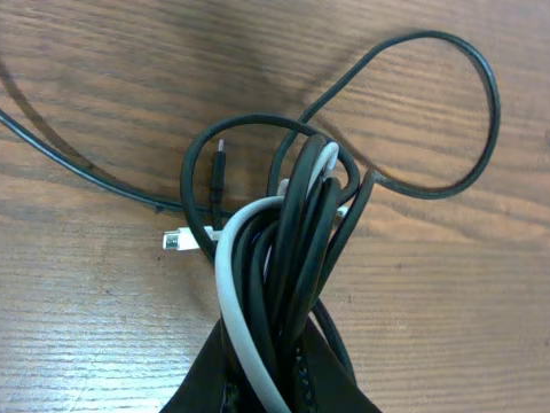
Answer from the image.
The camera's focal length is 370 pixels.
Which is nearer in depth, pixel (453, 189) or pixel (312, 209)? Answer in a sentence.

Pixel (312, 209) sits closer.

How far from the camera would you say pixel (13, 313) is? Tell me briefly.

Roughly 0.171 m from the viewpoint.

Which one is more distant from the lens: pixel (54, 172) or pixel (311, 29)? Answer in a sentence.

It would be pixel (311, 29).

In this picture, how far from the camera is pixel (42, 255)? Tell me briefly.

0.177 m.

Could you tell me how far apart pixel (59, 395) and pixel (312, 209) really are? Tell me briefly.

Best guess: 0.163 m.

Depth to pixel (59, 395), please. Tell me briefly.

Depth: 0.172 m.

